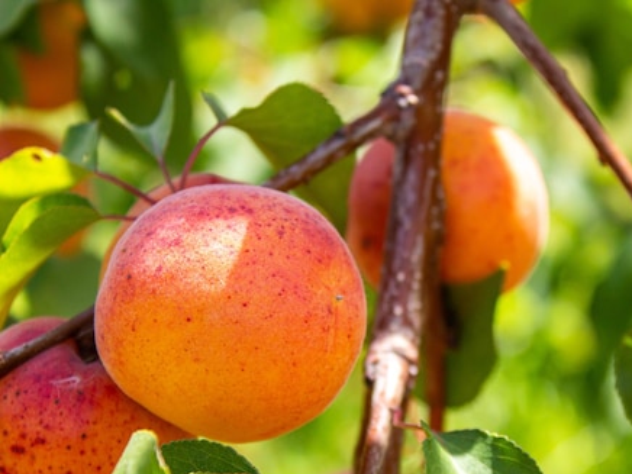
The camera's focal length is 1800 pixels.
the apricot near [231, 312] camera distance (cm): 32.0
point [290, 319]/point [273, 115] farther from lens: point [273, 115]
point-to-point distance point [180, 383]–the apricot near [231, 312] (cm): 1.6
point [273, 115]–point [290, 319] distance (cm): 7.3
